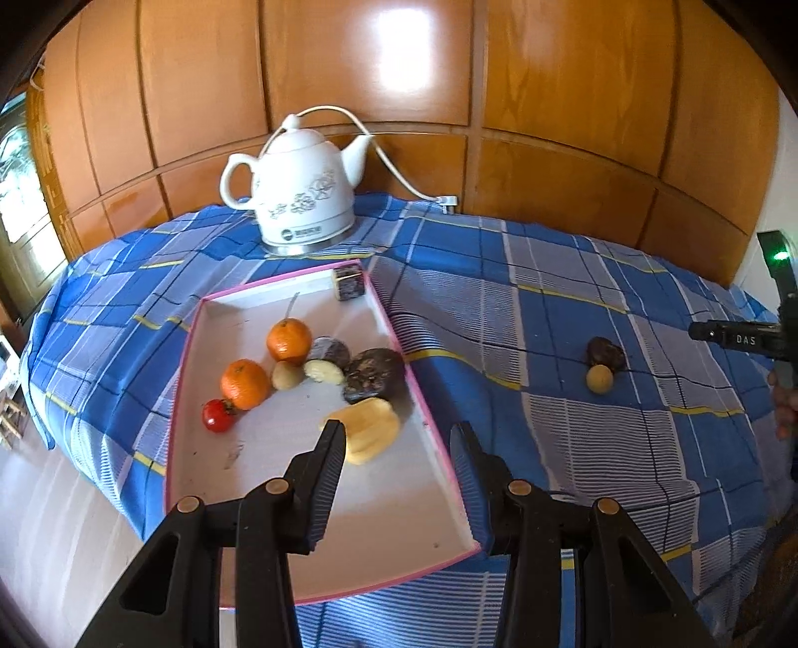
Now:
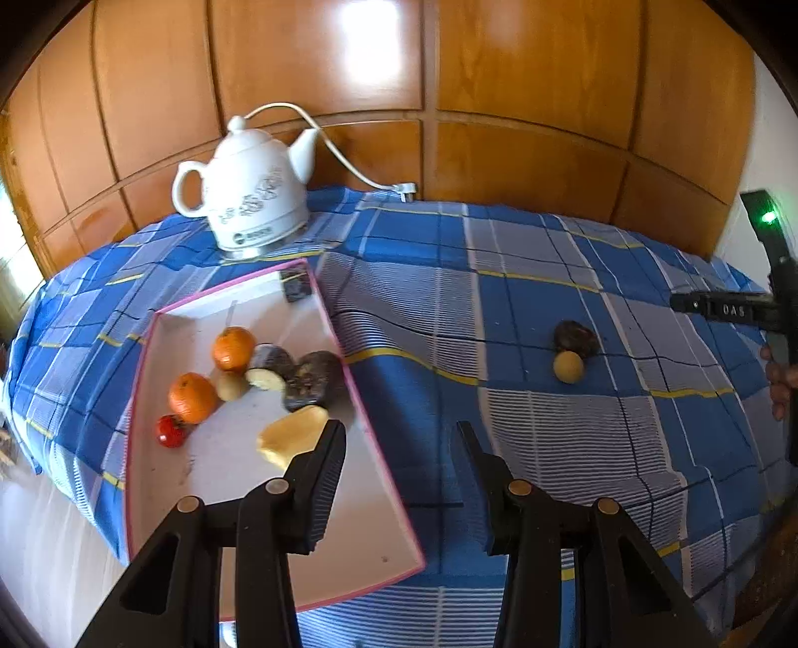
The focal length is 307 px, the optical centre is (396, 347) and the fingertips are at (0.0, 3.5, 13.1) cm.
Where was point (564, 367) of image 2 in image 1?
[596, 379]
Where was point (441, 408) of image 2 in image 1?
[492, 409]
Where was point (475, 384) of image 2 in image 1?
[518, 389]
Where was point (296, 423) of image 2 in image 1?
[358, 414]
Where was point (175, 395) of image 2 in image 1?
[229, 379]
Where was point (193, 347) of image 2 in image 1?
[241, 335]
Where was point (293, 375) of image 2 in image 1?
[354, 368]
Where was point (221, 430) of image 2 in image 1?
[273, 418]
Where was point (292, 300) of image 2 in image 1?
[344, 298]
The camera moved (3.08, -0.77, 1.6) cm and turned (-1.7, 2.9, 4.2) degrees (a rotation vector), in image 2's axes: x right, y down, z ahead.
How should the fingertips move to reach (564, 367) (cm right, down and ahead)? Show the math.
In image 1: (596, 379)
Lens distortion: too large to triangulate
Depth ~ 22.4 cm
Right of the camera ~ 13.7 cm
Down from the camera ~ 1.6 cm
From the fingertips = (right, down, depth) - fingertips = (13.7, 1.6, 22.4) - (0.0, 3.5, 13.1) = (13.7, -1.9, 9.3) cm
Between the fingers? no
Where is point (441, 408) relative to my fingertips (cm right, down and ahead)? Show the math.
In image 1: (492, 409)
Lens distortion: too large to triangulate
Depth ~ 19.0 cm
Right of the camera = (x - centre x) * depth / focal length = (441 - 396) * 19.0 / 307 = 2.8 cm
Down from the camera = (y - centre y) * depth / focal length = (408 - 347) * 19.0 / 307 = 3.8 cm
From the fingertips = (right, down, depth) - fingertips = (2.8, 3.8, 19.0) - (0.0, 3.5, 13.1) = (2.8, 0.3, 5.9) cm
Between the fingers? no
